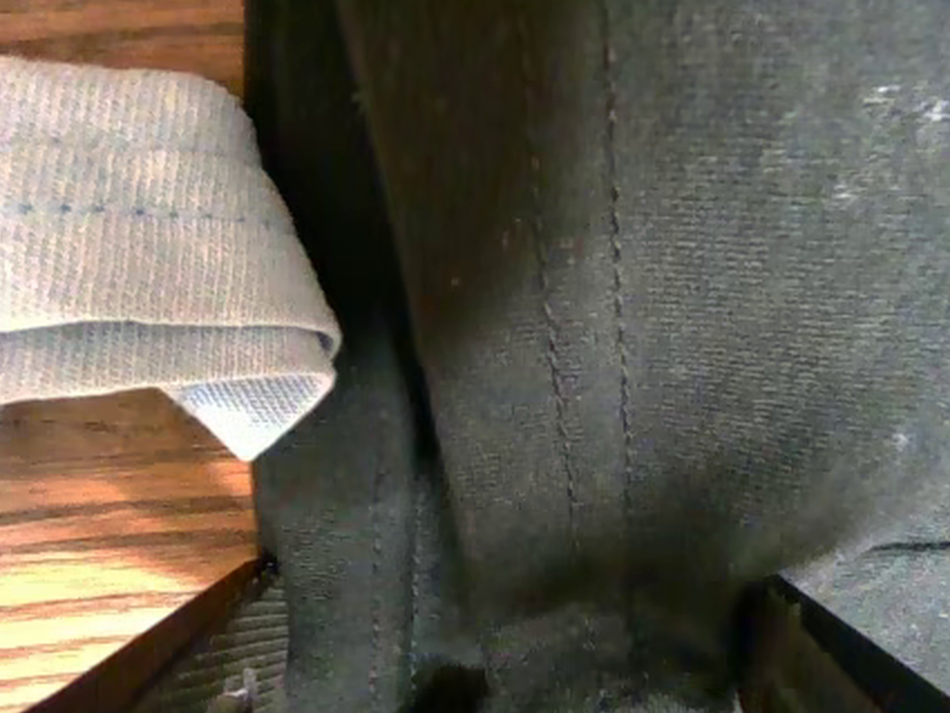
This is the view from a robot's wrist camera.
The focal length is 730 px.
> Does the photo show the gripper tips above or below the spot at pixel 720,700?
above
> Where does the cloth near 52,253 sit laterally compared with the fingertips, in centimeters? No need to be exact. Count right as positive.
-4
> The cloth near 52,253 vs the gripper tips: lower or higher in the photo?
higher
